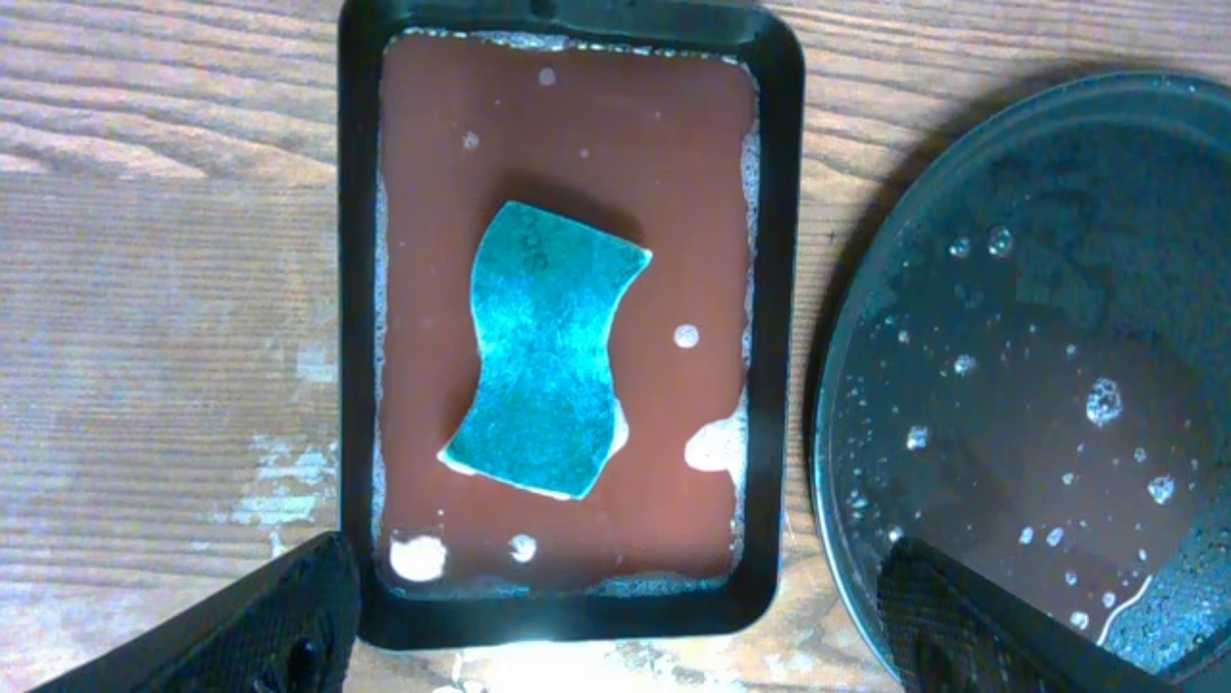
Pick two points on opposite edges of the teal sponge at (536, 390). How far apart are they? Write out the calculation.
Physical size ~ 11.5 cm
Edges: (518, 488), (570, 219)
Apparent size = sqrt((570 - 518)**2 + (488 - 219)**2) = 274 px
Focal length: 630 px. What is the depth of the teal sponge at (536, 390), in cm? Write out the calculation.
Depth = focal length * physical size / apparent size = 630 * 11.5 / 274 = 26.4 cm
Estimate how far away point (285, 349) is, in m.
0.28
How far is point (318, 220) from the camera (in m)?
0.27
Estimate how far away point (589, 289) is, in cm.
26.3
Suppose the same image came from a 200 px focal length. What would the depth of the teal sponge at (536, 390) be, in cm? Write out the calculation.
Depth = focal length * physical size / apparent size = 200 * 11.5 / 274 = 8.4 cm
